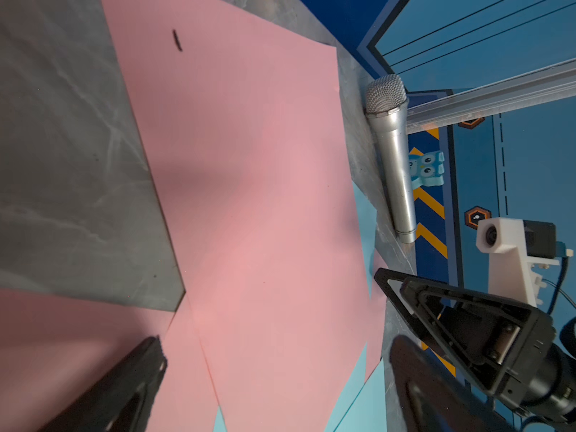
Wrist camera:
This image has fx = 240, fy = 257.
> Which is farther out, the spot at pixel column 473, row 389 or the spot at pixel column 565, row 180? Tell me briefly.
It's the spot at pixel column 565, row 180.
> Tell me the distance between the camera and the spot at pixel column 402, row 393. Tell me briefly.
The depth is 9.6 cm.
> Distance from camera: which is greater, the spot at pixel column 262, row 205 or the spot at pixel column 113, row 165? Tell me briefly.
The spot at pixel column 262, row 205, it's more distant.
